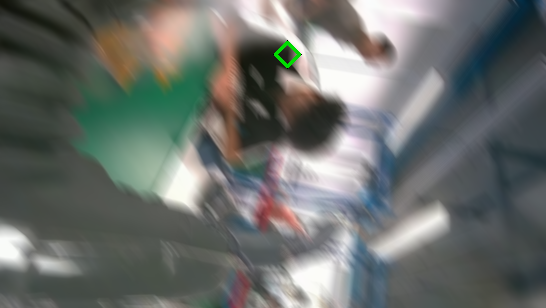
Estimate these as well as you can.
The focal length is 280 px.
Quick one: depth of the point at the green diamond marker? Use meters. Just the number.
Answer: 1.31
